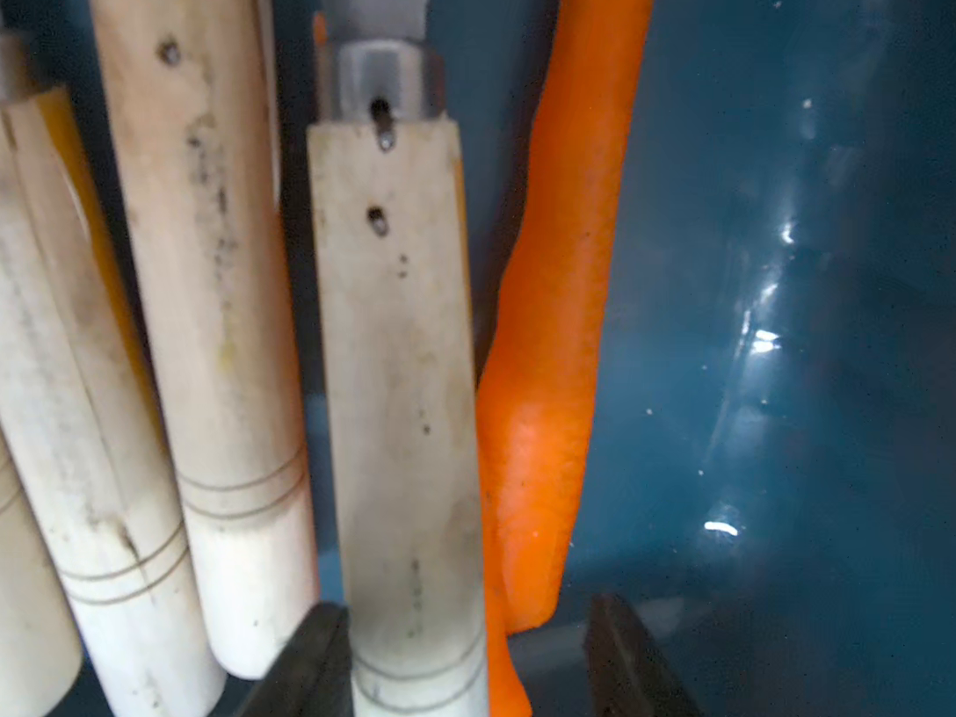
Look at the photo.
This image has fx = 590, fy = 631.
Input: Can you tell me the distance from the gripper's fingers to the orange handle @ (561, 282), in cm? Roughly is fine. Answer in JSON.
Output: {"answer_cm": 6}
